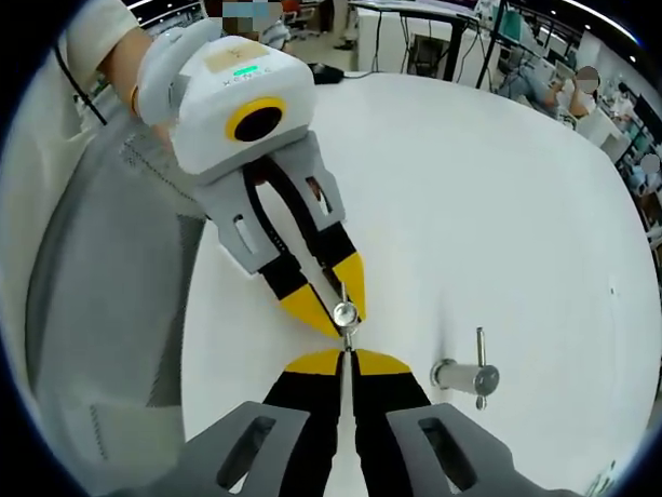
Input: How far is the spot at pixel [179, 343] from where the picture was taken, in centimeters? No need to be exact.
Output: 23cm
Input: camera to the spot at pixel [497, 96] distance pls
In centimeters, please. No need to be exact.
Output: 34cm
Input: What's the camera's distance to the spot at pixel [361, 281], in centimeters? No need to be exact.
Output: 14cm
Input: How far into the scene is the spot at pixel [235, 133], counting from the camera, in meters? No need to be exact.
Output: 0.08m
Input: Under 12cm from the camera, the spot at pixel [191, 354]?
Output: no
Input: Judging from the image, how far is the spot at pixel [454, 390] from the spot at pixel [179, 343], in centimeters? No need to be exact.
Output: 30cm
